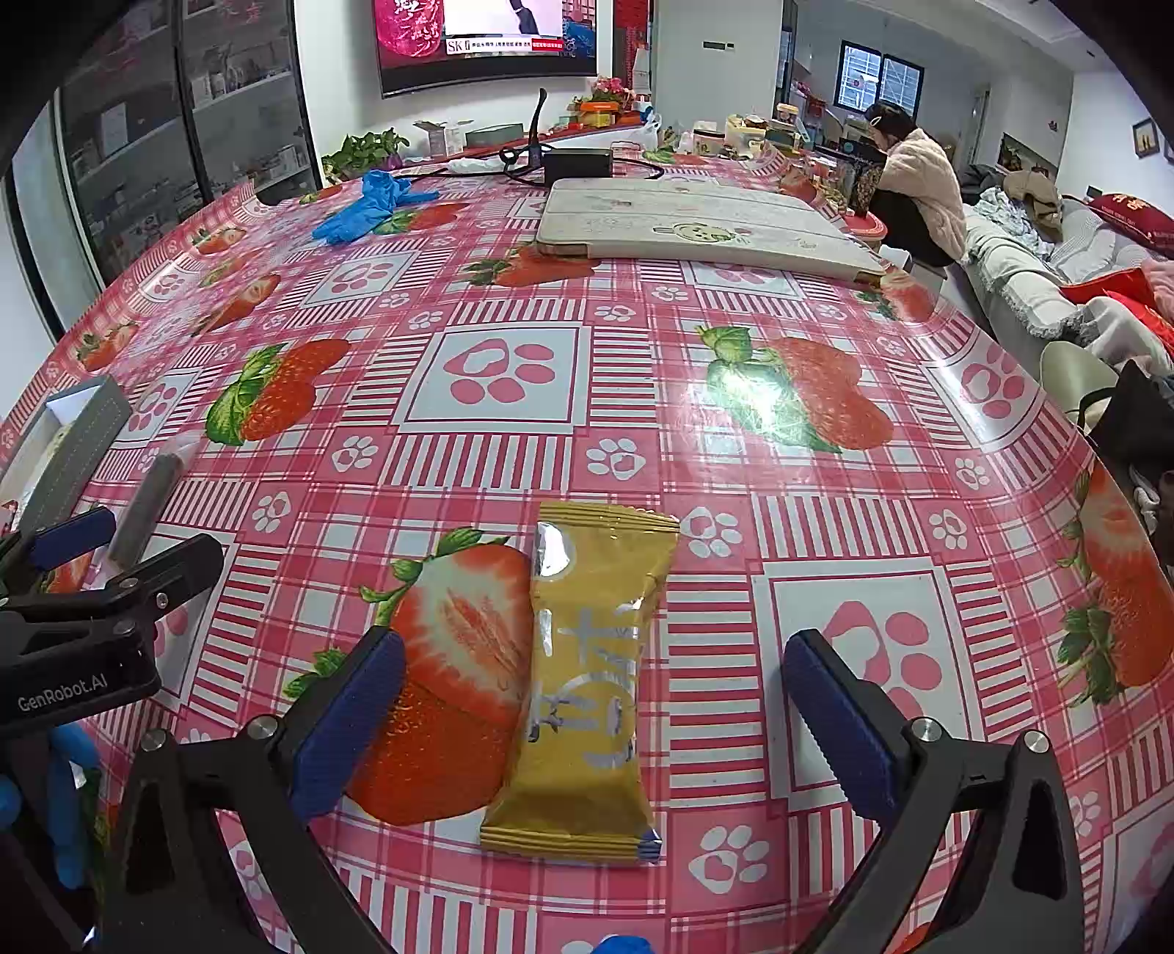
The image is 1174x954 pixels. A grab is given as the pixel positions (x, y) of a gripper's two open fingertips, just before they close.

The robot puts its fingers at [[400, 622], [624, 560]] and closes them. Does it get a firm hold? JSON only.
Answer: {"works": false, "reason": "finger_hits_object"}

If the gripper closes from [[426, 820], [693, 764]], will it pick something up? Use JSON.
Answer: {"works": true}

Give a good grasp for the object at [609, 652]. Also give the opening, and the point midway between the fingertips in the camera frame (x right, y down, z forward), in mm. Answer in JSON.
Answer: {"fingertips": [[489, 658], [682, 678]], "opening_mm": 49, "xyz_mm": [-2, 41, 106]}

